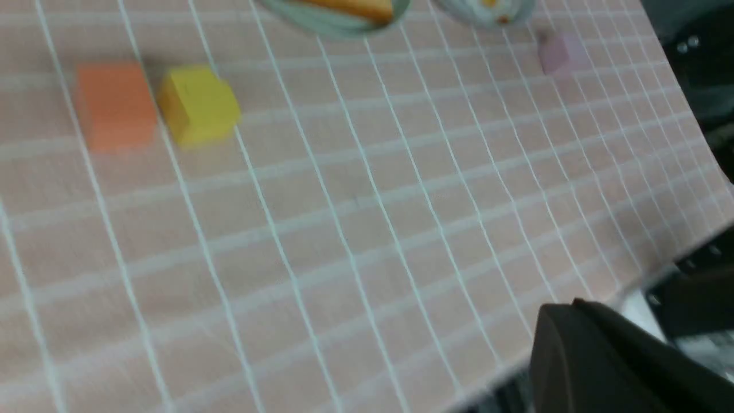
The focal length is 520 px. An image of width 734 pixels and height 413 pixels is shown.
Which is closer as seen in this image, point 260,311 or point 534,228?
point 260,311

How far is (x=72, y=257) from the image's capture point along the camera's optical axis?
0.317 meters

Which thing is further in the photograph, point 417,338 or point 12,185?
point 417,338

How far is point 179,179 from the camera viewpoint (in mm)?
371

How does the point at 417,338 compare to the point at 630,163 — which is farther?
the point at 630,163

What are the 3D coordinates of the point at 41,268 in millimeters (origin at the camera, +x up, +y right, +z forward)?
(-32, -194, 306)

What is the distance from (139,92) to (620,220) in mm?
578

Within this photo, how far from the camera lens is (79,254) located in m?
0.319

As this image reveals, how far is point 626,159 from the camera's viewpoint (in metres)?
0.737

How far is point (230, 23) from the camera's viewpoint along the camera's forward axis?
44.7cm

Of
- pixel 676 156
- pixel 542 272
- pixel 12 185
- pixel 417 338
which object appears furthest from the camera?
pixel 676 156

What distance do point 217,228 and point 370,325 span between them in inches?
5.49

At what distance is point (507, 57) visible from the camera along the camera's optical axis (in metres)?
0.671

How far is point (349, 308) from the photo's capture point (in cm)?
40.4

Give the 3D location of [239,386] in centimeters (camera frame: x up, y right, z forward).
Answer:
(-11.3, -8.5, 33.8)

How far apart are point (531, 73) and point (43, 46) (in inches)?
21.92

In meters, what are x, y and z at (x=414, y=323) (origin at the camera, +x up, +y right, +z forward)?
(-0.092, 0.036, 0.431)

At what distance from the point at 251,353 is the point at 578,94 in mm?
597

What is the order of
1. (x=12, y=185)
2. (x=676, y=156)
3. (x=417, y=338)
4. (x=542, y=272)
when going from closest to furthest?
(x=12, y=185) < (x=417, y=338) < (x=542, y=272) < (x=676, y=156)

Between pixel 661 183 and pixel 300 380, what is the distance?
25.34 inches

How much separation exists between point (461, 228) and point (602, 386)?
0.421 meters

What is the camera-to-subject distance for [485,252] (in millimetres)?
510

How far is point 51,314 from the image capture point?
300mm
